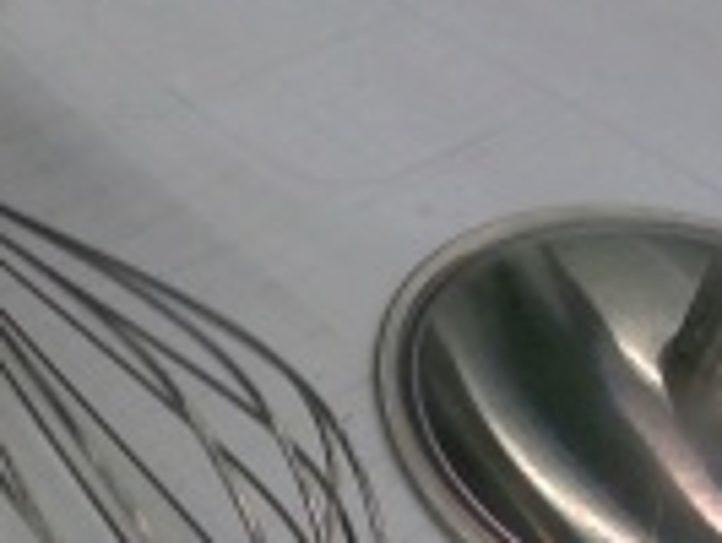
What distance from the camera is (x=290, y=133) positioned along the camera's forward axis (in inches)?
14.45

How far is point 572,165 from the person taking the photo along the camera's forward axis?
37.0 centimetres

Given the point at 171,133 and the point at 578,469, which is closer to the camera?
the point at 578,469

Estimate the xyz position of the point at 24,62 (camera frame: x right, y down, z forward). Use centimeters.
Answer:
(-11.1, -7.0, 38.0)

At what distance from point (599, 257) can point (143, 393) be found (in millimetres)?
128

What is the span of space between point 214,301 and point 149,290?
1.7 centimetres

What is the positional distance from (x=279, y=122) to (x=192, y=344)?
102mm

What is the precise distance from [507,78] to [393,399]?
6.04 inches

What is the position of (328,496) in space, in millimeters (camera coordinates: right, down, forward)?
(-8, 49, 265)

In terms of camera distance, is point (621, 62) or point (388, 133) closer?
point (388, 133)

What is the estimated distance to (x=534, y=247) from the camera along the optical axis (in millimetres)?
335

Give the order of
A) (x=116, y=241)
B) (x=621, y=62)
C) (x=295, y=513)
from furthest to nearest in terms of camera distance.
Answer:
1. (x=621, y=62)
2. (x=116, y=241)
3. (x=295, y=513)

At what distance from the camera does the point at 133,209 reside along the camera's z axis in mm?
331

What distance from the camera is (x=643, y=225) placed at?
347 mm

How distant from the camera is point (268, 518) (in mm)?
258

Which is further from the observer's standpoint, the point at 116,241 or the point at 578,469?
the point at 116,241

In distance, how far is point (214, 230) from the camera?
0.328 metres

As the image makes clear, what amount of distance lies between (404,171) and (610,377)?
95 millimetres

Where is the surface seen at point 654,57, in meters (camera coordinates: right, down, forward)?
(0.094, -0.072, 0.424)

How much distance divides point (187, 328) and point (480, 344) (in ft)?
0.235

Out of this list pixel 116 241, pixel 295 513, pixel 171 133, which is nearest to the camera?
pixel 295 513

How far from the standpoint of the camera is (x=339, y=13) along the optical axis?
425 millimetres

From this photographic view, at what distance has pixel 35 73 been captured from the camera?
377 millimetres
